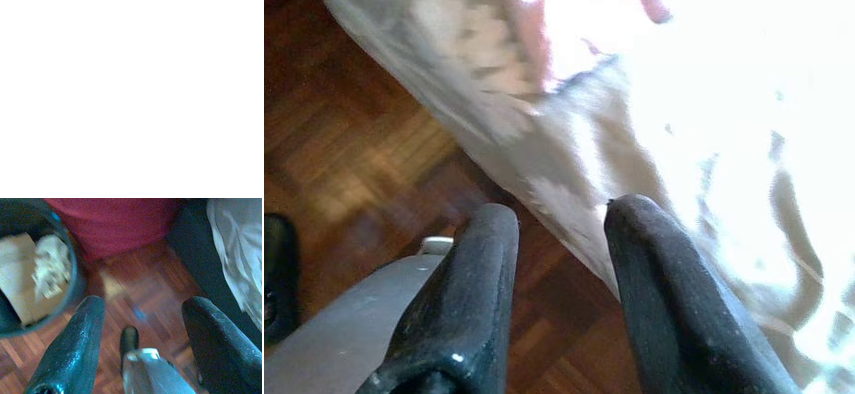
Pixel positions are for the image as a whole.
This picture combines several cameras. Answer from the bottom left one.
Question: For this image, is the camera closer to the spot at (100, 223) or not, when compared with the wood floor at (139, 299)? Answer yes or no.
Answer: yes

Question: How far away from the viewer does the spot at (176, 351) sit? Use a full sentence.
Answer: The distance from the camera to the spot at (176, 351) comes out to 640 millimetres.

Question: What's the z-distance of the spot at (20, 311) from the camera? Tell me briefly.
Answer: The spot at (20, 311) is at a depth of 467 millimetres.

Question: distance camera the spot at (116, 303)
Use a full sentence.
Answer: The picture puts the spot at (116, 303) at a depth of 645 millimetres.

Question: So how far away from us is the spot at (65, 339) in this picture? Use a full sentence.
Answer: In camera coordinates, the spot at (65, 339) has a depth of 61 millimetres.

